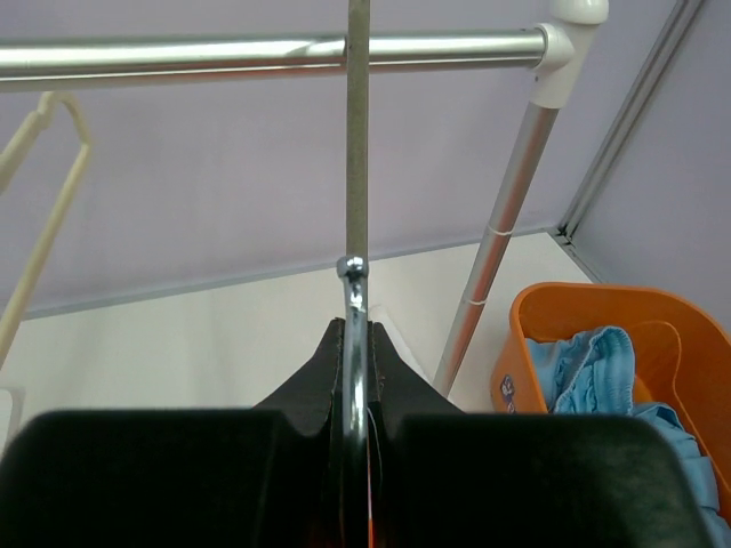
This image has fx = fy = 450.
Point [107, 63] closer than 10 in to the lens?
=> yes
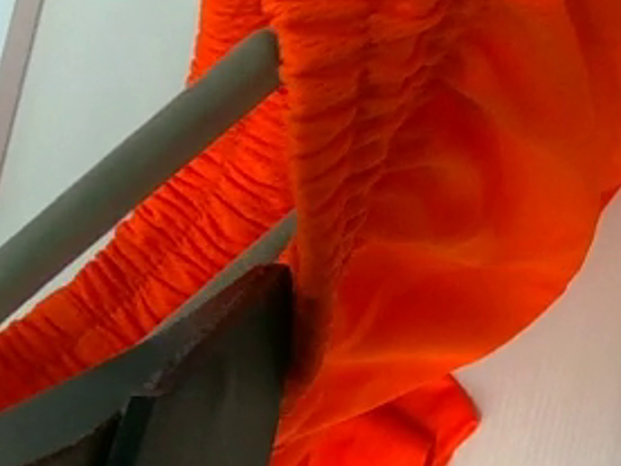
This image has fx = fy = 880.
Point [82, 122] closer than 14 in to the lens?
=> no
